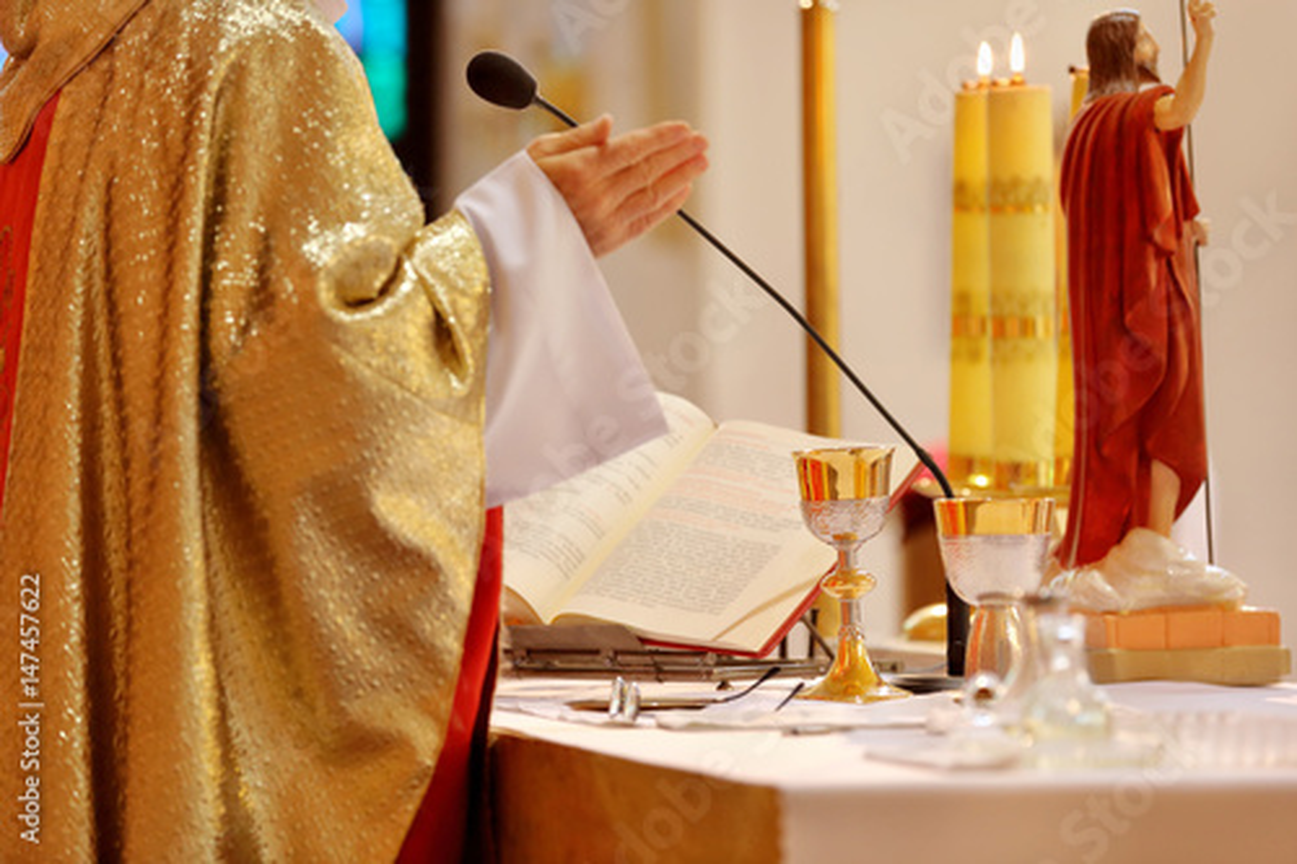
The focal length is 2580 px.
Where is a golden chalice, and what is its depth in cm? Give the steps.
Pixel: (846, 530)
Opposite edges: (844, 450), (854, 701)
Apparent size = √((854 − 844)² + (701 − 450)²) = 251 px
Actual size ≈ 17.1 cm
Depth = focal length × actual size / apparent size = 2580 × 17.1 / 251 = 175.8 cm
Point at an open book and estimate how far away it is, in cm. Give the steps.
Pixel: (680, 540)
Opposite edges: (504, 572), (914, 478)
Apparent size = √((914 − 504)² + (572 − 478)²) = 421 px
Actual size ≈ 33.7 cm
Depth = focal length × actual size / apparent size = 2580 × 33.7 / 421 = 206.5 cm
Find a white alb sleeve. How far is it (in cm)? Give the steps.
Pixel: (551, 341)
Opposite edges: (517, 156), (577, 473)
Apparent size = √((577 − 517)² + (473 − 156)²) = 323 px
Actual size ≈ 20.9 cm
Depth = focal length × actual size / apparent size = 2580 × 20.9 / 323 = 166.9 cm
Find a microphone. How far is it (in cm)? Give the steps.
Pixel: (525, 94)
Opposite edges: (499, 53), (966, 639)
Apparent size = √((966 − 499)² + (639 − 53)²) = 749 px
Actual size ≈ 52.4 cm
Depth = focal length × actual size / apparent size = 2580 × 52.4 / 749 = 180.5 cm
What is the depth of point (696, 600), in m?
2.00
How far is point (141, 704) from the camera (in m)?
1.53
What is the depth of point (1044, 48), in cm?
286.1
